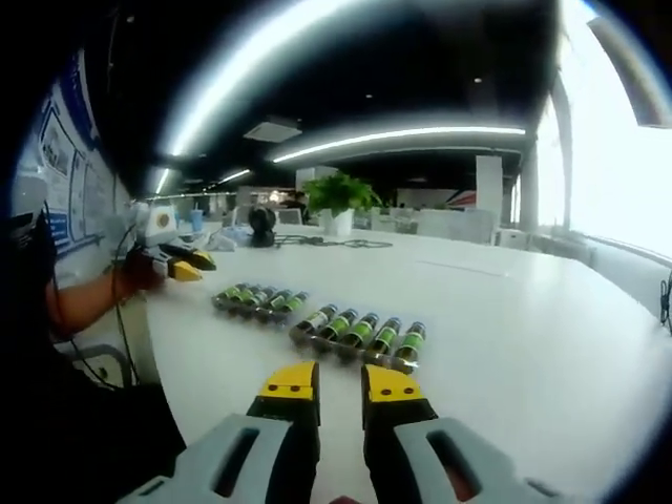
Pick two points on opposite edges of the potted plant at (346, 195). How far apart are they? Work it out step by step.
True size ≈ 25.8 cm
Opposite edges: (320, 213), (365, 184)
Apparent size = √((365 − 320)² + (213 − 184)²) = 54 px
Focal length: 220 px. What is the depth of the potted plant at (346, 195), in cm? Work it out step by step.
Depth = focal length × true size / apparent size = 220 × 25.8 / 54 = 105.1 cm
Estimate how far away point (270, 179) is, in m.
5.631
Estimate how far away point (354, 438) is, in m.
0.096
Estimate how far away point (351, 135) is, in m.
4.187
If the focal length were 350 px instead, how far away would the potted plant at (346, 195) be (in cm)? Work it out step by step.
Depth = focal length × true size / apparent size = 350 × 25.8 / 54 = 167.2 cm
